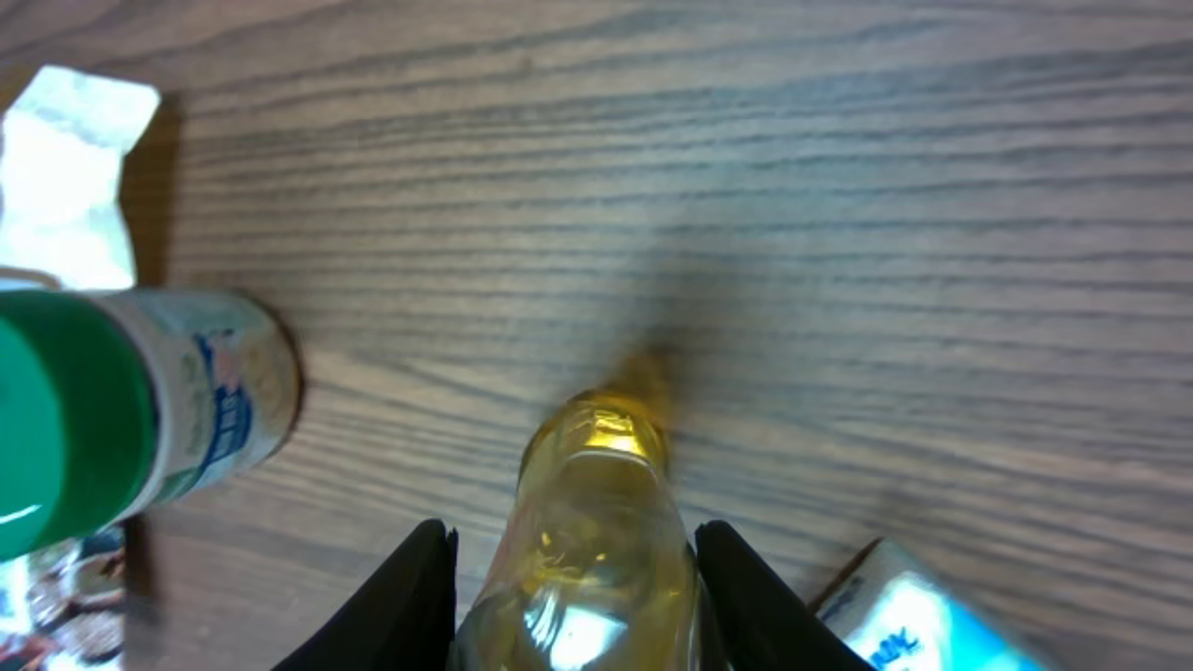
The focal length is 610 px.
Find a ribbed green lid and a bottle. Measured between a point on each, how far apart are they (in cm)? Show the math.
Ribbed green lid: pixel (77, 394), depth ≈ 13.8 cm
Bottle: pixel (151, 373), depth ≈ 15.6 cm
Difference across the image ≈ 0.5 cm
Depth difference = 15.6 - 13.8 = 1.8 cm
Straight-line distance = √(difference across the image² + depth difference²) = √(0.5² + 1.8²) = 1.9 cm
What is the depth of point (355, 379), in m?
0.213
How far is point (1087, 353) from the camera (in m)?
0.170
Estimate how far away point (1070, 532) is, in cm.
17.5
